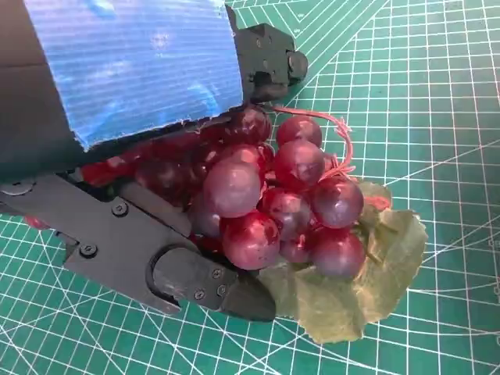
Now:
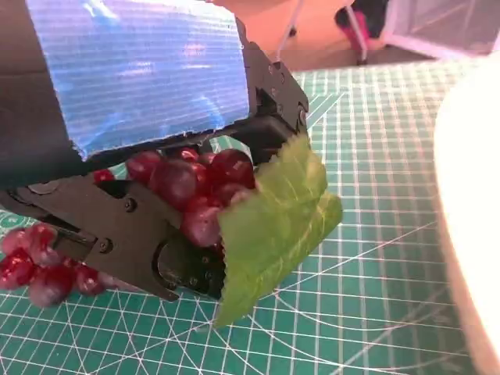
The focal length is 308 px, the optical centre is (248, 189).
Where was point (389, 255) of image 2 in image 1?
[443, 175]
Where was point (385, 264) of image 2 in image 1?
[438, 185]
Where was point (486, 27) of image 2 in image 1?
out of view
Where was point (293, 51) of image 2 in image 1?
out of view
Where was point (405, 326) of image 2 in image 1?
[454, 249]
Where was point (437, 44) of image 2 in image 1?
out of view
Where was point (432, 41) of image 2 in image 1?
out of view
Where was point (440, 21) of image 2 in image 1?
out of view
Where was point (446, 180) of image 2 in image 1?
out of view
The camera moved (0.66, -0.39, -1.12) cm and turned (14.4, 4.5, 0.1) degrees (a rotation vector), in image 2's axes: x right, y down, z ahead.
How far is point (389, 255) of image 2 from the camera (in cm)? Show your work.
In image 1: (443, 175)
Lens distortion: small
Without the rotation = (443, 175) rotated by (-14.4, -4.5, -0.1) degrees = (414, 252)
Shift in x = 414 − 389 = 25 px
Pixels from centre = 414 − 248 = 166 px
Depth = (focal length × move right − pixels from centre × move ahead) ÷ shift = (308 × 0.66 − 166 × (-1.12)) ÷ 25 = (203.28 − (-185.92)) ÷ 25 = 389.2 ÷ 25 = 15.6 cm
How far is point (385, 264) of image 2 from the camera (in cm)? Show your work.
In image 1: (438, 185)
Lens distortion: small
Without the rotation = (438, 185) rotated by (-14.4, -4.5, -0.1) degrees = (411, 262)
Shift in x = 411 − 385 = 26 px
Pixels from centre = 411 − 248 = 163 px
Depth = (focal length × move right − pixels from centre × move ahead) ÷ shift = (308 × 0.66 − 163 × (-1.12)) ÷ 26 = (203.28 − (-182.56)) ÷ 26 = 385.84 ÷ 26 = 14.8 cm
